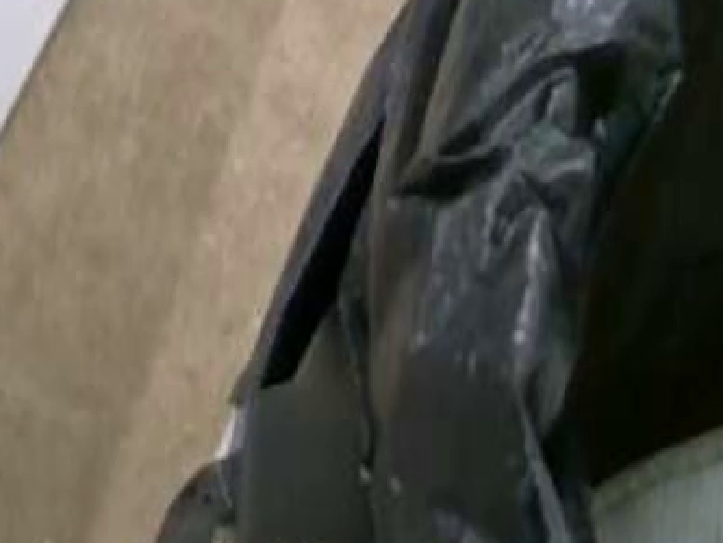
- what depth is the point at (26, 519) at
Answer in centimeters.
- 47.7 cm
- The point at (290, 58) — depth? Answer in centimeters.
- 65.6 cm
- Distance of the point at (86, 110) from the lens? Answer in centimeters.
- 60.3 cm
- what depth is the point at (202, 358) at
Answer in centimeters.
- 53.9 cm
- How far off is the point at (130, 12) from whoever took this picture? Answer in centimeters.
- 64.8 cm
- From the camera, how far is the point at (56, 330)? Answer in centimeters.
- 52.9 cm
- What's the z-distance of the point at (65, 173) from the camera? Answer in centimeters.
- 57.7 cm
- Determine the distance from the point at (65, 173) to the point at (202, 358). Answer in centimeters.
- 13.4 cm
